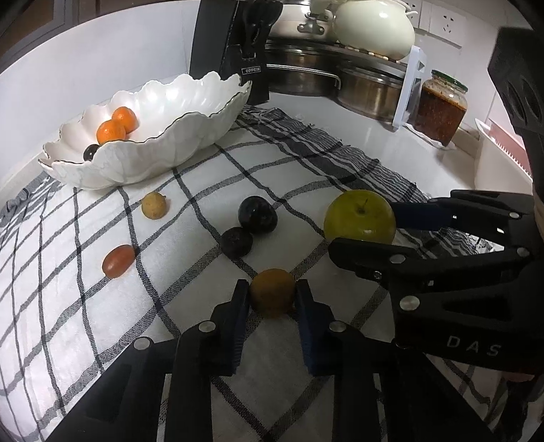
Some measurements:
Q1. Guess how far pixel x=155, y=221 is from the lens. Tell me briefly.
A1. The depth is 16.4 cm.

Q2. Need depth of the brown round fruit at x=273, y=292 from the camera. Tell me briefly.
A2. It's 10.6 cm away.

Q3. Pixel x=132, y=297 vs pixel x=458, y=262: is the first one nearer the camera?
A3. No.

